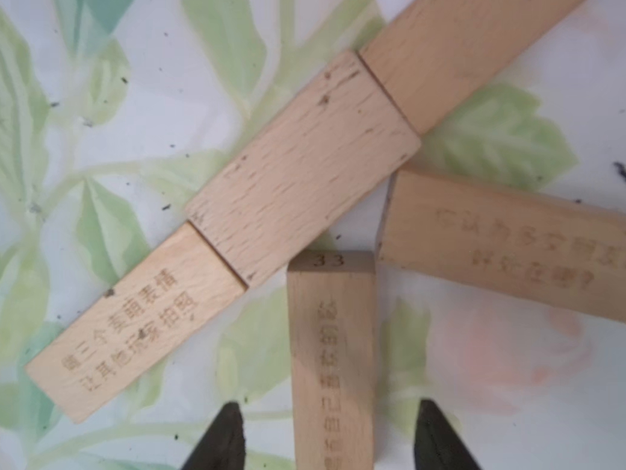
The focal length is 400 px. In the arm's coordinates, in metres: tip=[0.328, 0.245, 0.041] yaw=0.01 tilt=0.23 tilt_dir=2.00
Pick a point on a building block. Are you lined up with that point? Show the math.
Building block: pixel (332, 297)
Spot straight below the gripper: (337, 348)
Offset right in the image ≈ -0.002 m
Offset up in the image ≈ 0.015 m
Image right, in the arm's axes = (cos(yaw), sin(yaw)) = (cos(0.01), sin(0.01)) = (1.000, 0.010)
Image up, in the arm's axes = (-sin(yaw), cos(yaw)) = (-0.010, 1.000)
Move = offset right × image right + offset up × image up = -0.002 × (1.000, 0.010) + 0.015 × (-0.010, 1.000) = (-0.002, 0.015) m
Target = tip + move = (0.328, 0.245) + (-0.002, 0.015) = (0.326, 0.260) m
Distance to move = √((-0.002)² + 0.015²) = 0.015 m
Lined up (within 0.02 m)? 0.015 < 0.02, so yes
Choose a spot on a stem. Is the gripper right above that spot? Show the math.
Stem: pixel (123, 167)
Spot straight below the gripper: (337, 348)
Offset right in the image ≈ -0.070 m
Offset up in the image ≈ 0.046 m
Image right, in the arm's axes = (cos(yaw), sin(yaw)) = (cos(0.01), sin(0.01)) = (1.000, 0.010)
Image up, in the arm's axes = (-sin(yaw), cos(yaw)) = (-0.010, 1.000)
Move = offset right × image right + offset up × image up = -0.070 × (1.000, 0.010) + 0.046 × (-0.010, 1.000) = (-0.070, 0.045) m
Target = tip + move = (0.328, 0.245) + (-0.070, 0.045) = (0.258, 0.290) m
Distance to move = √((-0.070)² + 0.045²) = 0.083 m
Lined up (within 0.02 m)? 0.083 ≥ 0.02, so no
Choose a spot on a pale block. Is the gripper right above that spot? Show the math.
Pale block: pixel (340, 137)
Spot straight below the gripper: (337, 348)
Offset right in the image ≈ 0.000 m
Offset up in the image ≈ 0.058 m
Image right, in the arm's axes = (cos(yaw), sin(yaw)) = (cos(0.01), sin(0.01)) = (1.000, 0.010)
Image up, in the arm's axes = (-sin(yaw), cos(yaw)) = (-0.010, 1.000)
Move = offset right × image right + offset up × image up = 0.000 × (1.000, 0.010) + 0.058 × (-0.010, 1.000) = (-0.001, 0.058) m
Target = tip + move = (0.328, 0.245) + (-0.001, 0.058) = (0.327, 0.303) m
Distance to move = √((-0.001)² + 0.058²) = 0.058 m
Lined up (within 0.02 m)? 0.058 ≥ 0.02, so no
